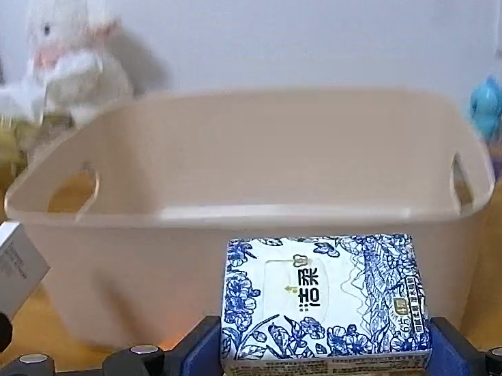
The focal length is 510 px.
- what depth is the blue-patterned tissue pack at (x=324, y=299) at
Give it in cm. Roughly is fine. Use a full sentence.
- The depth of the blue-patterned tissue pack at (x=324, y=299) is 14 centimeters.
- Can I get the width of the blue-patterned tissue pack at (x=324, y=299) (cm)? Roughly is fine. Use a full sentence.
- Width-wise, the blue-patterned tissue pack at (x=324, y=299) comes in at 6 centimeters.
